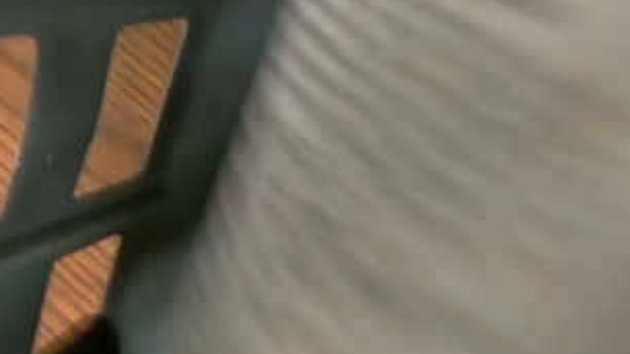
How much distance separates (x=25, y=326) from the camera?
0.316 ft

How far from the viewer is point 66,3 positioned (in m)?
0.070

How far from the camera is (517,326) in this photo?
0.354ft

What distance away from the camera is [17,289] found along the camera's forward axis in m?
0.090

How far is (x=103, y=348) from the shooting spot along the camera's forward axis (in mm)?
87
